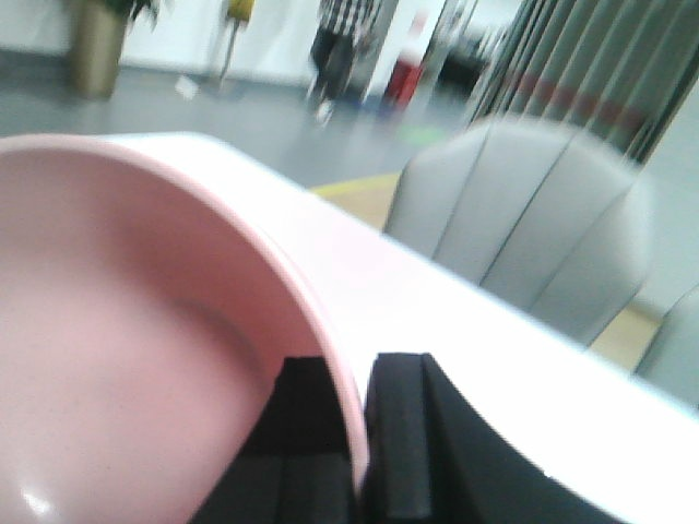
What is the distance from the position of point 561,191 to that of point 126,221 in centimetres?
101.0

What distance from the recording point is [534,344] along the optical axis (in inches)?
24.09

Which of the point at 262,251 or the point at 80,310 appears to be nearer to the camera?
the point at 262,251

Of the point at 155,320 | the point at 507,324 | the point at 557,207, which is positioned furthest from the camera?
the point at 557,207

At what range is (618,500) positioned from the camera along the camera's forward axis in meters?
0.433

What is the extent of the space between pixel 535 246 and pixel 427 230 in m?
0.210

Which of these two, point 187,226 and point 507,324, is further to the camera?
point 507,324

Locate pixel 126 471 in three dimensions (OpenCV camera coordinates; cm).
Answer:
(-6.3, 6.4, 15.6)

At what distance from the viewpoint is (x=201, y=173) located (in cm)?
73.2

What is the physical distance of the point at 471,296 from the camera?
0.666 meters

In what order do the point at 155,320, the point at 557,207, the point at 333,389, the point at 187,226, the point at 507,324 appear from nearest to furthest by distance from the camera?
the point at 333,389 < the point at 187,226 < the point at 155,320 < the point at 507,324 < the point at 557,207

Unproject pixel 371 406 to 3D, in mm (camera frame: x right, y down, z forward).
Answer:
(5, 30, 102)

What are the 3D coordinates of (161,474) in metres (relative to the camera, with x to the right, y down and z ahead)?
(-0.053, 0.065, 0.156)

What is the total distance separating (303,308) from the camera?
0.356ft

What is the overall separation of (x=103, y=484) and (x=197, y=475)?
27 millimetres

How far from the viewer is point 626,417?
541mm

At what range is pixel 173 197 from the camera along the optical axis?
0.128m

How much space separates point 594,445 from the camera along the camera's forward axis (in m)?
0.484

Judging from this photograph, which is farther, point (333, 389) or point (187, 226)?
point (187, 226)

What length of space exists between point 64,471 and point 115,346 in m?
0.037

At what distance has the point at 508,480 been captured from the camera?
2.96 inches

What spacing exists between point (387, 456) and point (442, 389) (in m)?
0.018

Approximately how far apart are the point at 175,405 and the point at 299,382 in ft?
0.223
